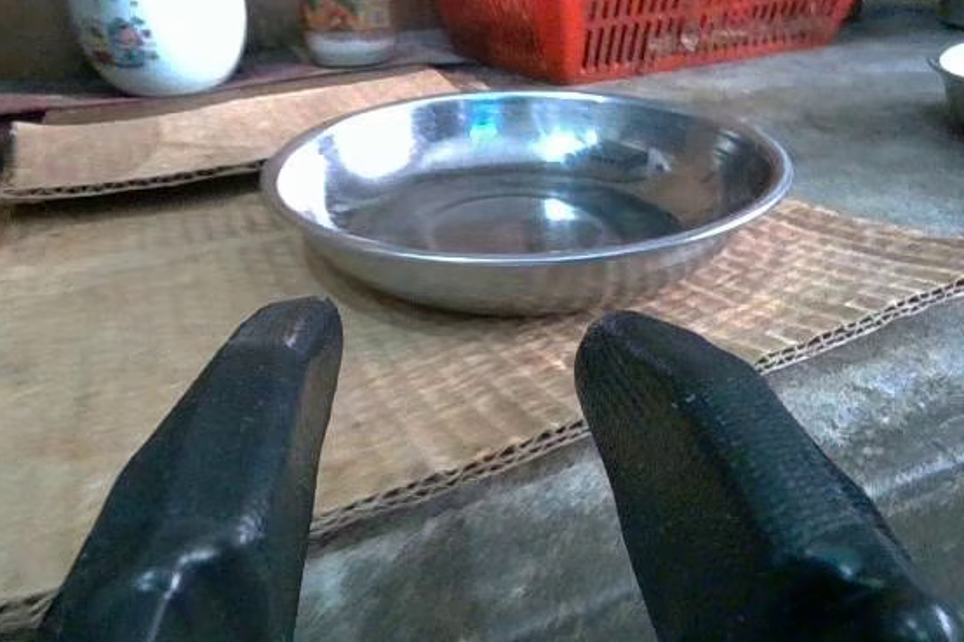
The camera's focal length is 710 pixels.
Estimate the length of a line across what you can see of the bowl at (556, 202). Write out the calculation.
Physical size ≈ 13.2 cm
Edge pixels: (272, 202), (776, 202)
Size in the image = 776 − 272 = 504 px
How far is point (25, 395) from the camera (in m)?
0.173
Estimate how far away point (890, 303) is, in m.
0.184
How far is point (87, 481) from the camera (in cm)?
14.3
